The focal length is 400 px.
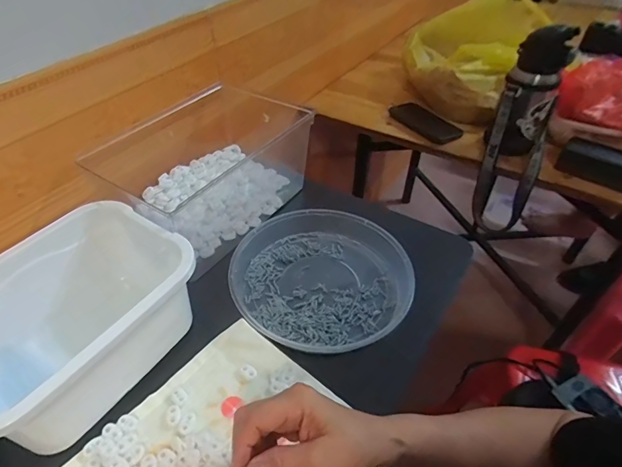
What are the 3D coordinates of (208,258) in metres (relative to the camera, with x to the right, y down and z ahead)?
(-0.151, 0.037, 0.577)

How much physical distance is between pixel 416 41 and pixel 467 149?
0.338 metres

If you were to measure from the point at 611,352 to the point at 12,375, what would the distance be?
132.9cm

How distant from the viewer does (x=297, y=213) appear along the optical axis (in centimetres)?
60.8

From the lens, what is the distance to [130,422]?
402 mm

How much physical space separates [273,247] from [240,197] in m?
0.116

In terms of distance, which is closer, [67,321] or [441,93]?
[67,321]

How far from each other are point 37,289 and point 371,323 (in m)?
0.411

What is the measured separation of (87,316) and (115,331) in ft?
0.492

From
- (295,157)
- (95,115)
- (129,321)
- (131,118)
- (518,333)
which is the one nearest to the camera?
(129,321)

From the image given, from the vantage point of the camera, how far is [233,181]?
66.8cm

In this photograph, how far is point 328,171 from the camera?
59.34 inches

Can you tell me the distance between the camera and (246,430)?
12.24 inches

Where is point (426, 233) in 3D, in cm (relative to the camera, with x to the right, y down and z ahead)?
(19.3, 0.0, 68.1)

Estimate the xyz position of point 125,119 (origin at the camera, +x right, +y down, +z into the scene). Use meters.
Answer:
(-0.287, -0.176, 0.594)

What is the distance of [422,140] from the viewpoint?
2.872 ft

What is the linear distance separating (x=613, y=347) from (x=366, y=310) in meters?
0.946

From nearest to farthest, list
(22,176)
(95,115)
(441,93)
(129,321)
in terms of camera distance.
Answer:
(129,321)
(22,176)
(95,115)
(441,93)

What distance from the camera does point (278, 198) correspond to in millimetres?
671

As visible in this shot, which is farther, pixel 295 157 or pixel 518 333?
pixel 518 333

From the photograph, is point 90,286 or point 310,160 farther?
point 310,160

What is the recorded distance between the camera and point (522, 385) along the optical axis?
0.748 m

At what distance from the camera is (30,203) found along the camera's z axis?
505 mm
